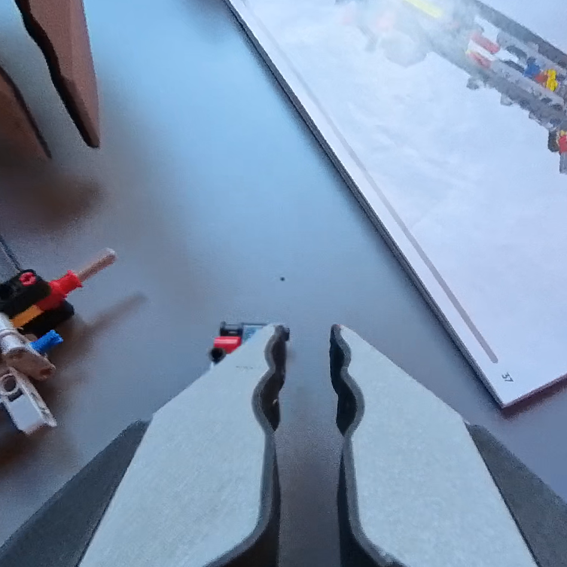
Query: Where along the depth axis is pixel [132, 29], counting from the camera (centimetres)?
Result: about 27.2cm
Query: So how much further back is pixel [551, 23] than pixel [76, 231], then (centimetres)?
Result: about 3.2cm
Query: Which has more distance from the camera: pixel [116, 244] or pixel [296, 393]?
Result: pixel [116, 244]
Query: what depth is pixel [430, 299] at
Measure in centimetres.
Result: about 17.6cm
Query: Estimate the camera's range to pixel [556, 220]. Measure in centimetres.
Result: about 18.6cm
Query: What is the direct line distance between pixel [76, 231] and pixel [296, 393] (centimetres)?
Result: about 11.5cm
Query: If you measured straight from pixel [132, 29] to pixel [551, 23] with a ruler, what would you get (centimetres)?
Result: about 19.8cm
Query: How far apart are pixel [430, 299] and pixel [556, 220] in real space, point to point (centimetres)?
Result: about 5.9cm
